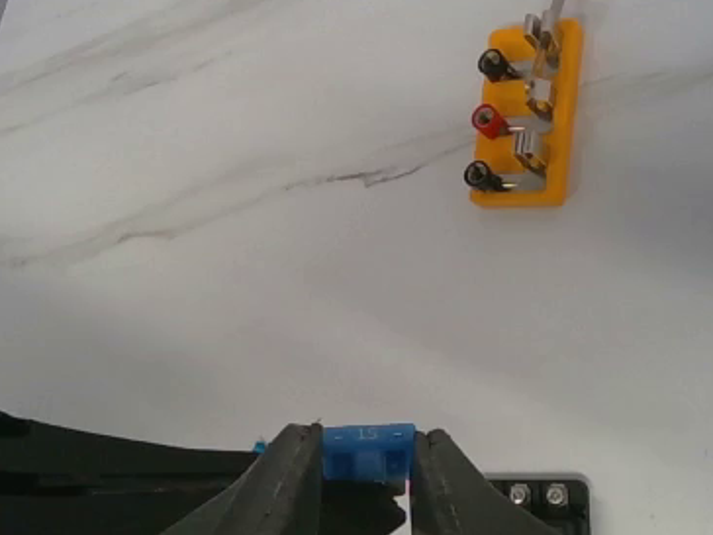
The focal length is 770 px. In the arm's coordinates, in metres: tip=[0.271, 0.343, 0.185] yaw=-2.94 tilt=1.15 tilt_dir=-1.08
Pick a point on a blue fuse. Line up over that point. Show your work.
Blue fuse: at (359, 453)
Going straight down, the gripper lands at: (611, 470)
Offset right in the picture ≈ 0.002 m
Offset up in the picture ≈ -0.002 m
Picture right, in the arm's axes = (cos(yaw), sin(yaw)) = (cos(-2.94), sin(-2.94)) = (-0.980, -0.200)
Picture up, in the arm's axes = (-sin(yaw), cos(yaw)) = (0.200, -0.980)
Move = offset right × picture right + offset up × picture up = 0.002 × (-0.980, -0.200) + (-0.002) × (0.200, -0.980) = (-0.002, 0.002) m
New position = tip + move = (0.271, 0.343) + (-0.002, 0.002) = (0.269, 0.345) m
Distance to move = √((-0.002)² + 0.002²) = 0.003 m
Already lined up (within 0.02 m)? 0.003 < 0.02, so yes
